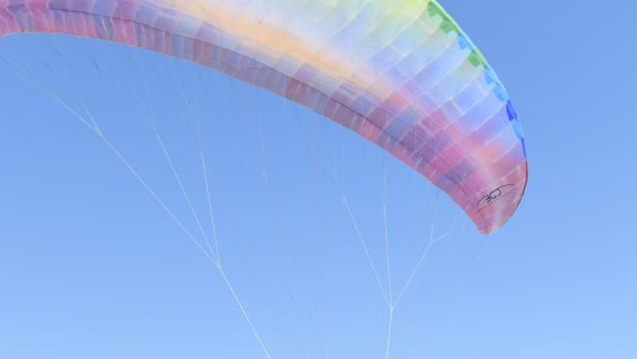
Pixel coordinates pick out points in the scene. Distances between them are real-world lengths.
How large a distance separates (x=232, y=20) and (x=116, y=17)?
1.48 metres

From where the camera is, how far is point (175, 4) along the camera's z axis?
10428 millimetres

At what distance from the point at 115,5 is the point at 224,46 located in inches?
58.5

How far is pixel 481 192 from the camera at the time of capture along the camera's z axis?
1226 cm

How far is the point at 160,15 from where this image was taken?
34.5 feet

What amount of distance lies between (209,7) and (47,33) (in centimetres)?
228

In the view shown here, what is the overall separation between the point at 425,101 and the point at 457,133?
2.32 feet

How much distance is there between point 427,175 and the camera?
12169mm

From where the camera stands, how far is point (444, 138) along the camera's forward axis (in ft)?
37.9

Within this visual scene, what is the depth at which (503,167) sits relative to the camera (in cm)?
1192

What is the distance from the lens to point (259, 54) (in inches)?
433

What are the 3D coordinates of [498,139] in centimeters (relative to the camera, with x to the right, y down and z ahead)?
(261, -57, 1157)

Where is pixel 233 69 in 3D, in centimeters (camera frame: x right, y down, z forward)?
(-118, -152, 1124)

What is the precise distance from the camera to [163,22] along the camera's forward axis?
10584 mm

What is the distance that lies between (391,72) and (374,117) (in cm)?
79

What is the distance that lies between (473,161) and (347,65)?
2.42 metres

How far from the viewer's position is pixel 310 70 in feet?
36.4

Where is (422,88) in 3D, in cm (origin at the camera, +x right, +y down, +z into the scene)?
(145, -126, 1112)
